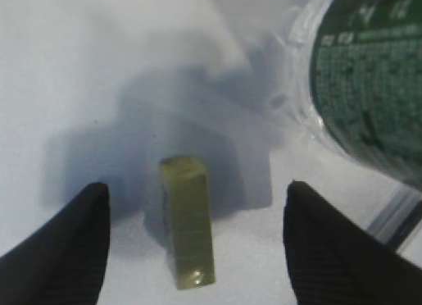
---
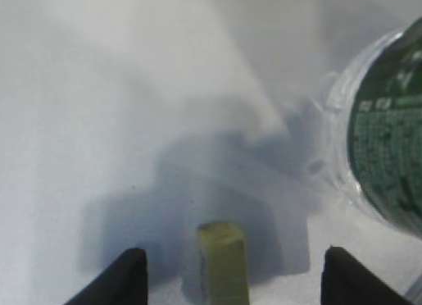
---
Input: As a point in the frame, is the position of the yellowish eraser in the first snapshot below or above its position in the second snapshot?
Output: above
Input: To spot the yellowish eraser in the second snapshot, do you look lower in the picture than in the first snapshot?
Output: yes
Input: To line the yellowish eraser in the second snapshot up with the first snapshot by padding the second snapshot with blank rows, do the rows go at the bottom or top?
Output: bottom
